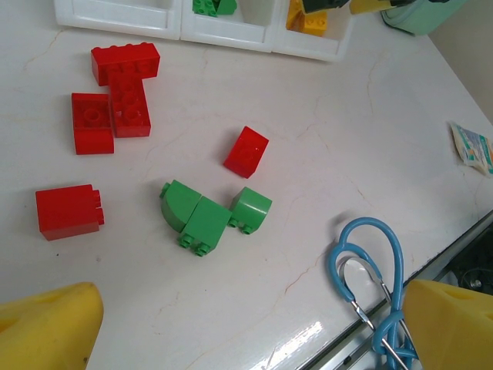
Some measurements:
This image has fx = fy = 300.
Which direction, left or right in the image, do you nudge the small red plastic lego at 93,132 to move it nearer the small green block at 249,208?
right
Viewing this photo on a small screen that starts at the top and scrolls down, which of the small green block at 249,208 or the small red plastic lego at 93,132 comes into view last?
the small green block
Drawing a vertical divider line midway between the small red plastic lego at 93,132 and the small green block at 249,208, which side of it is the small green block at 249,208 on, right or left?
right
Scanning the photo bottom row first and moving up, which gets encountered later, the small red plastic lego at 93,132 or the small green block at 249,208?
the small red plastic lego
